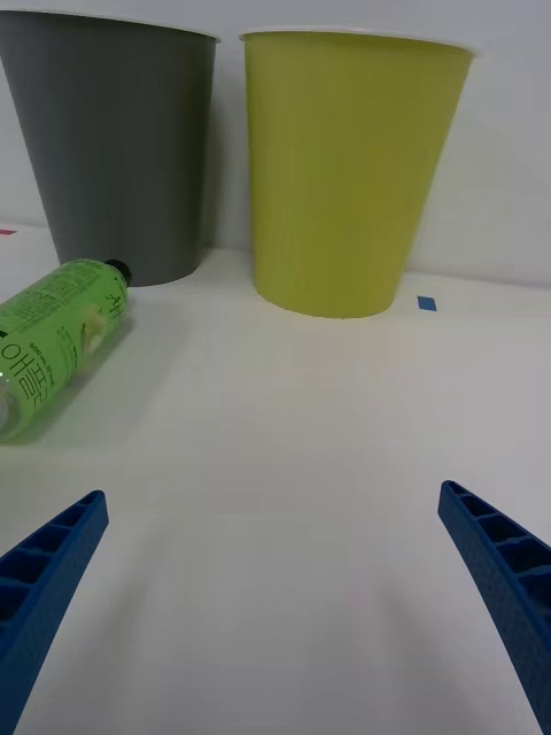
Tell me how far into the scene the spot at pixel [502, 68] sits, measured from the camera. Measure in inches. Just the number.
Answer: 18.1
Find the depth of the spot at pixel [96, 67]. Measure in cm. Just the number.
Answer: 35.5
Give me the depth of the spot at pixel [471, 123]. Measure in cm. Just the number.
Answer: 48.9
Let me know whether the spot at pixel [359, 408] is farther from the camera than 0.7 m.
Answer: no
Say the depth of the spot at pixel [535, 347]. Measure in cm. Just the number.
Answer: 42.8
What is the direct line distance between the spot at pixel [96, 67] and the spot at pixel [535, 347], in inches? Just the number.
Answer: 17.9
